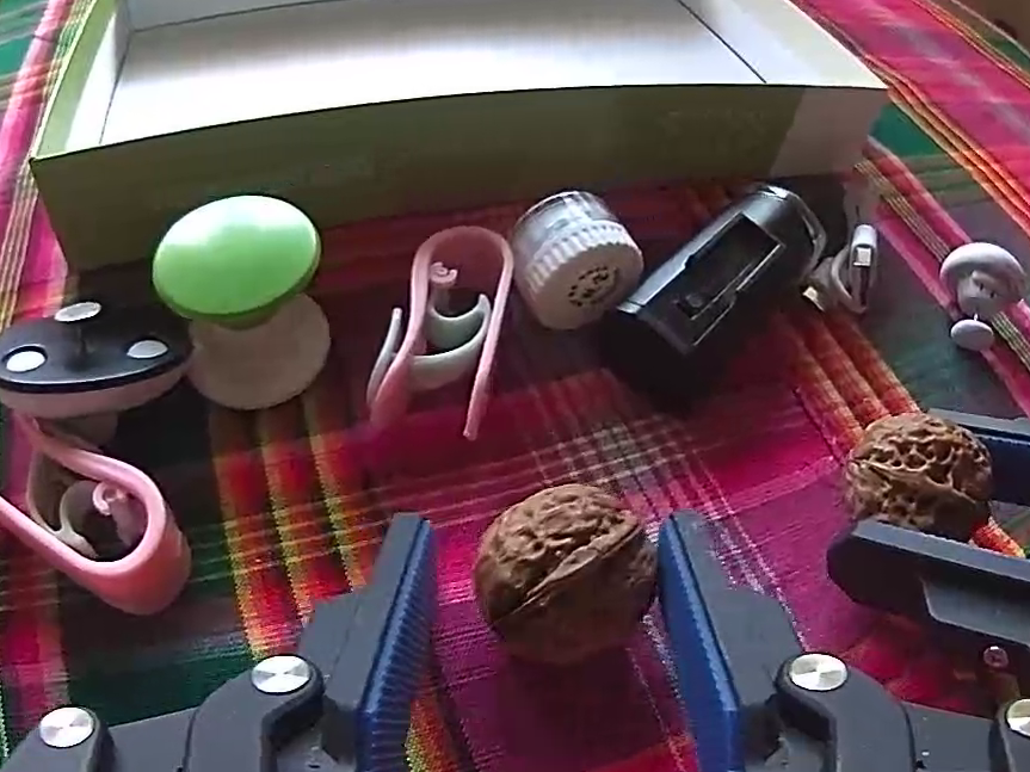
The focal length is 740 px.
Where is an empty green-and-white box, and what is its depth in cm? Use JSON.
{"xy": [426, 156], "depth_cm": 17.1}
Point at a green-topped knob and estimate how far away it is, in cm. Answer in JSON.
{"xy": [241, 276], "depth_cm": 12.7}
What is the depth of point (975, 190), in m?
0.242
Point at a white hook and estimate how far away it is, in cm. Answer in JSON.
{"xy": [981, 288], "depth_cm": 17.9}
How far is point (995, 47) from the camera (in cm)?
37.0
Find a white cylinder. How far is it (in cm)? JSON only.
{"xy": [578, 276], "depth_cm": 15.4}
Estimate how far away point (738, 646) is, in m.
0.084
